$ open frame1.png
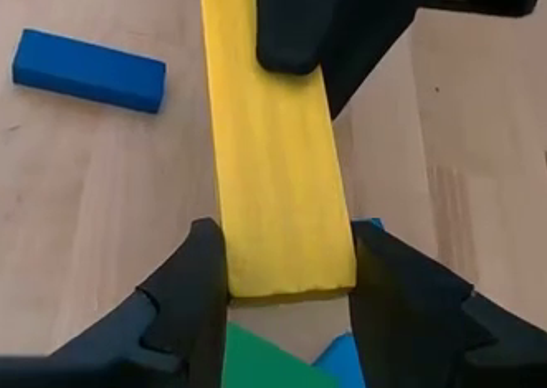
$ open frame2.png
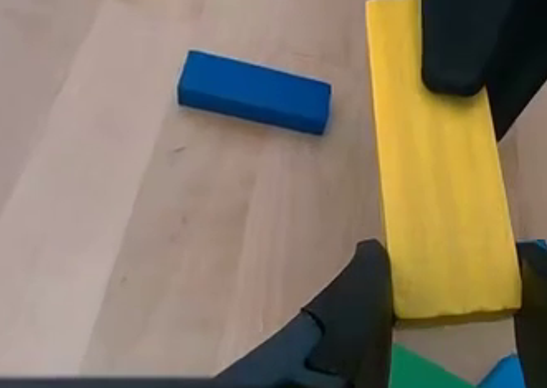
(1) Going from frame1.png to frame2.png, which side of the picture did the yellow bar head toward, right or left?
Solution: right
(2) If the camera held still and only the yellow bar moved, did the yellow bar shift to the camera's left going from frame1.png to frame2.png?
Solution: no
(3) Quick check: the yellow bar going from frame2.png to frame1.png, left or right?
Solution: left
